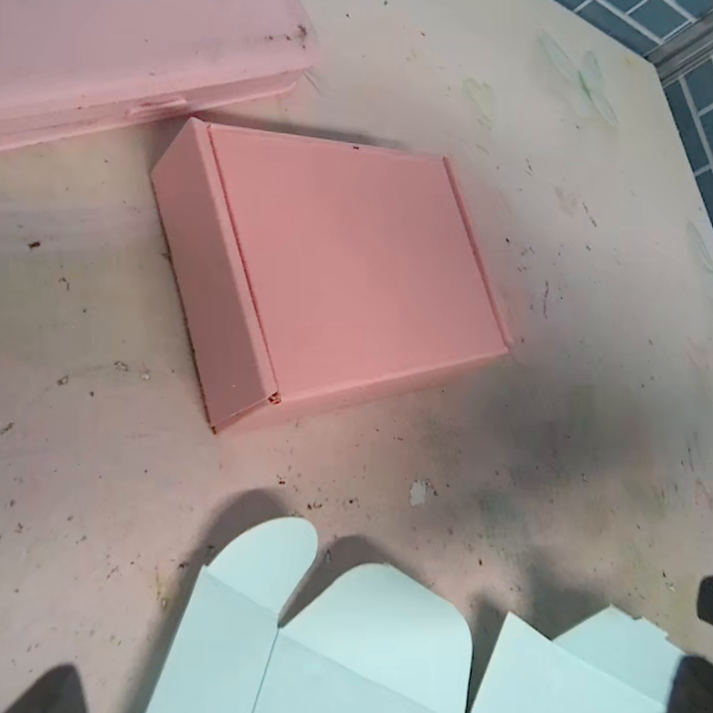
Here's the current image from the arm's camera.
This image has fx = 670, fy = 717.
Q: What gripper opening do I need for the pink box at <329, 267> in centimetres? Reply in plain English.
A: The width across the pink box at <329, 267> works out to 10.5 centimeters.
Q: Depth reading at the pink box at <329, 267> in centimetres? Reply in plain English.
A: The distance between the lens and the pink box at <329, 267> is 26.8 centimeters.
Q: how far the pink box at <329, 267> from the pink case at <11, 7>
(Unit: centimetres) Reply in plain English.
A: The distance of the pink box at <329, 267> from the pink case at <11, 7> is about 13.9 centimeters.
